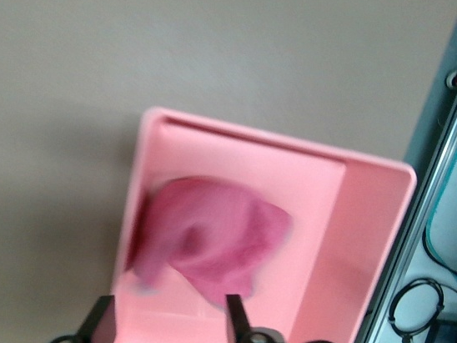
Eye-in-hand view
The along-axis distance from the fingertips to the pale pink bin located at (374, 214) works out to 17 cm.
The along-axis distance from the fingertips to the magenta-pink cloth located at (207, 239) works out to 20 cm.
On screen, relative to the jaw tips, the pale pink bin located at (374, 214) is higher.
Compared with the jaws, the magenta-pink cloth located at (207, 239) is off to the right.
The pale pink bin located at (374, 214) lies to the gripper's right.
